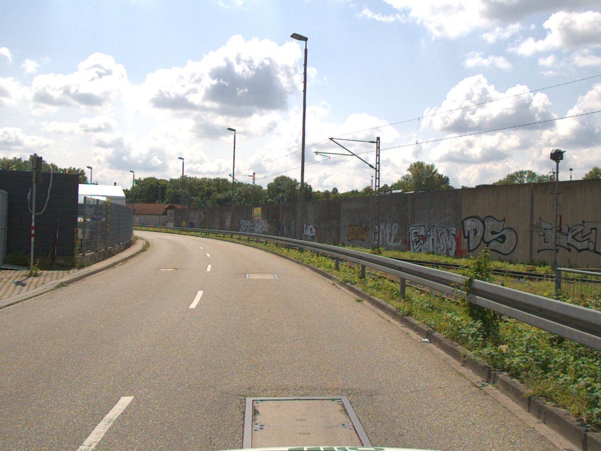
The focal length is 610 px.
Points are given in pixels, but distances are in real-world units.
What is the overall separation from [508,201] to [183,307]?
25.1 metres

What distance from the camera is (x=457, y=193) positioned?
3687 cm

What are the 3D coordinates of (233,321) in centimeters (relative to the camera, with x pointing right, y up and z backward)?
(-110, -149, -995)

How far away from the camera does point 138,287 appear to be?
15.2 meters

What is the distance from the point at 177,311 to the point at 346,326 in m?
3.40

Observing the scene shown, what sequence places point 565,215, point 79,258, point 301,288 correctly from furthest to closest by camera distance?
1. point 565,215
2. point 79,258
3. point 301,288

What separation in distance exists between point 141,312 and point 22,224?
10808 mm

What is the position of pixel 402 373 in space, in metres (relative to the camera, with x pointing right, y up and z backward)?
(1.07, -1.49, -6.42)

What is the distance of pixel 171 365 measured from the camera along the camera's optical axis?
6.82 meters

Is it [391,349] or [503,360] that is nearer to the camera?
[503,360]

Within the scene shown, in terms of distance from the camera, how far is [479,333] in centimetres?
746

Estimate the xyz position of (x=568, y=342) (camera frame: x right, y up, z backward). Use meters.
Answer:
(2.48, -1.03, -5.59)

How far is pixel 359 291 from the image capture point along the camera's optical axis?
13332mm

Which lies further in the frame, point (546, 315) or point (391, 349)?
point (391, 349)

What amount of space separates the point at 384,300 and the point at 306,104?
61.8 feet

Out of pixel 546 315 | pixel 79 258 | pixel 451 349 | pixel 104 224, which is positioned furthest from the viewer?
pixel 104 224

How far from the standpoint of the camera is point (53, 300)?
12601 millimetres

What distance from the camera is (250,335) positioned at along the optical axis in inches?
338

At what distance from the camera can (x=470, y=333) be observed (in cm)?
780

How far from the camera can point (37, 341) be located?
8.12 metres

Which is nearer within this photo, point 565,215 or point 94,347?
point 94,347

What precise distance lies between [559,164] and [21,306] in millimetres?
21978

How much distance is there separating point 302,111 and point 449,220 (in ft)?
43.8
